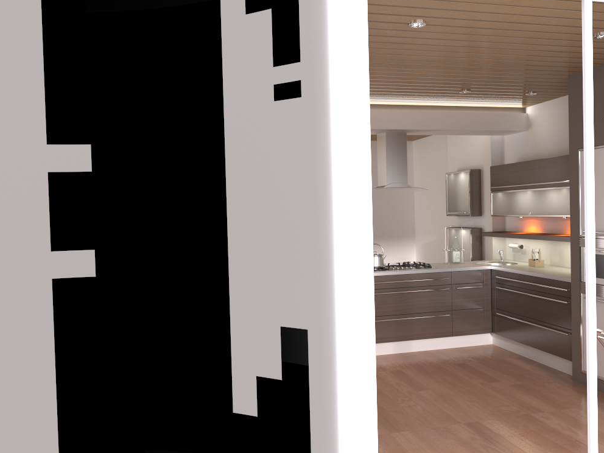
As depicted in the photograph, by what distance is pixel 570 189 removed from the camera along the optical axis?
188 inches

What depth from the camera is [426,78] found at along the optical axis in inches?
185

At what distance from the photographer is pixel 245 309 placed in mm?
1980

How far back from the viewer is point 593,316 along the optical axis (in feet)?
7.85

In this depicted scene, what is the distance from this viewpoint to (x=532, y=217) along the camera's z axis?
6195 millimetres

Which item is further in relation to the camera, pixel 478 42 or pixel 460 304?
pixel 460 304

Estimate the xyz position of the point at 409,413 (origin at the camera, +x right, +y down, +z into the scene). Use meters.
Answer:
(0.83, 1.44, 4.17)

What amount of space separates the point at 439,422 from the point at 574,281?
1861mm

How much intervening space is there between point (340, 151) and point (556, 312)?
390 cm

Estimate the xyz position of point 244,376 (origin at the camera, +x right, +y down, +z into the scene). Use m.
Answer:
(-0.21, 0.55, 1.98)

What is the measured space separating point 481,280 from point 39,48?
5262 mm

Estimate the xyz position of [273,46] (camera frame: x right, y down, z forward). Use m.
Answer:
(-0.10, -0.66, 1.98)

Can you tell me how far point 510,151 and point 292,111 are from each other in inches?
206

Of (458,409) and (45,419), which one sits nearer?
(45,419)

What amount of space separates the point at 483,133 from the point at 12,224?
18.5 feet

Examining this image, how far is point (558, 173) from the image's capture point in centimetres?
532

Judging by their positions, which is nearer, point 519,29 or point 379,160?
point 519,29

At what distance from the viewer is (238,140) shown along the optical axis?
6.43 ft

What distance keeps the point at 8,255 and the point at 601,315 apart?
14.6 ft

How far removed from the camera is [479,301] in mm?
6028

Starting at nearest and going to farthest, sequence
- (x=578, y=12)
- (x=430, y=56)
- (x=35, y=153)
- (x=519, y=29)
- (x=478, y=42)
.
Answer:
(x=35, y=153)
(x=578, y=12)
(x=519, y=29)
(x=478, y=42)
(x=430, y=56)

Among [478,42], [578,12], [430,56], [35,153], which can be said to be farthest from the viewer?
[430,56]

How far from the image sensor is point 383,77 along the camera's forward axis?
4624mm
